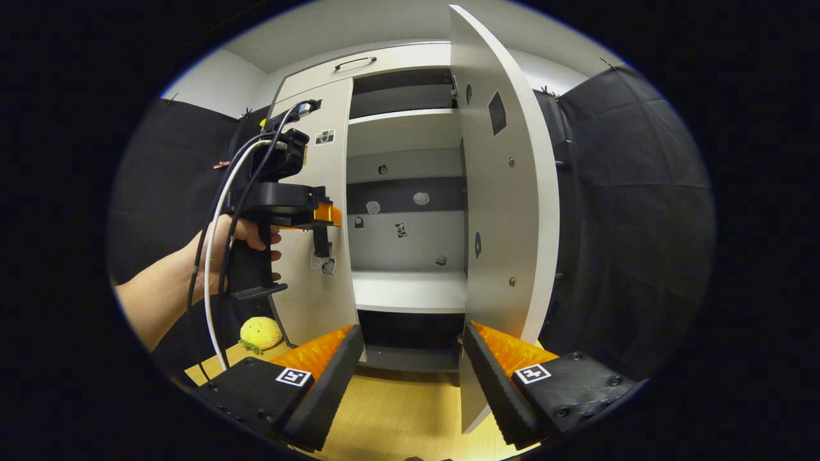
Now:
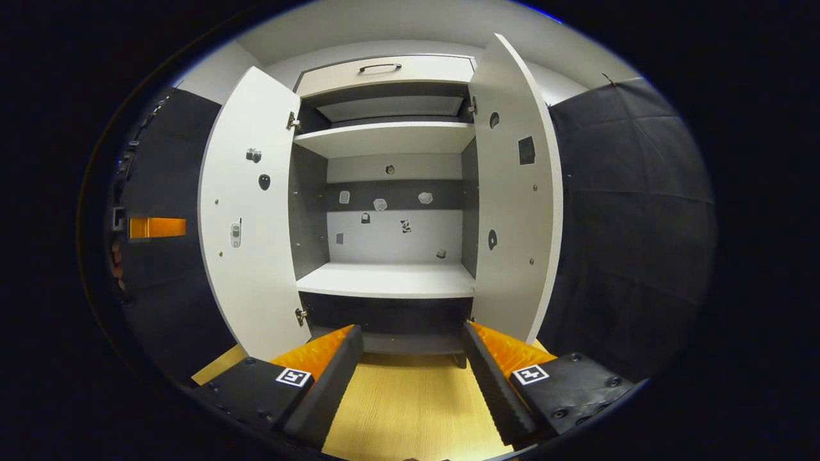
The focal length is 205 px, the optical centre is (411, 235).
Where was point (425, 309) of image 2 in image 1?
[424, 320]
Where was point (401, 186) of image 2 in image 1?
[395, 186]
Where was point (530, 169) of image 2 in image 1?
[503, 138]
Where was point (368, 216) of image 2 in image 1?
[361, 220]
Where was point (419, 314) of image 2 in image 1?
[417, 326]
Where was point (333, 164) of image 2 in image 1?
hidden
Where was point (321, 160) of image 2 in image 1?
hidden
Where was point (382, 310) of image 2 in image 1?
[379, 320]
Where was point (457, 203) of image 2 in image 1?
[457, 204]
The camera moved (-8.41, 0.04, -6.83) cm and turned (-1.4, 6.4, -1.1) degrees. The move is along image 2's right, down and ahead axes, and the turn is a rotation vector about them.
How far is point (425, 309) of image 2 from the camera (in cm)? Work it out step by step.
In image 1: (424, 320)
Lens distortion: too large to triangulate
Estimated depth ≈ 72.2 cm
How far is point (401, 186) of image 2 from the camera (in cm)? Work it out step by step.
In image 1: (395, 186)
Lens distortion: too large to triangulate
Estimated depth ≈ 68.8 cm
